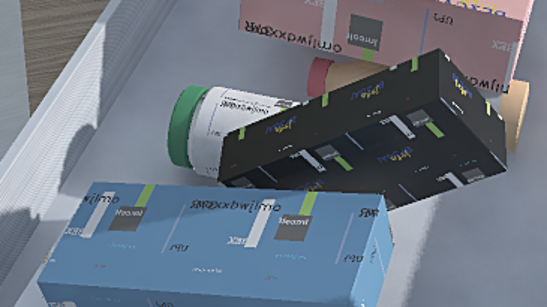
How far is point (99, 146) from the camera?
906 mm

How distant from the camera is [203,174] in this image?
2.824 ft

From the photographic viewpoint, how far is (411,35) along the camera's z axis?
84.5 cm

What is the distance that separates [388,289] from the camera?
2.633 ft
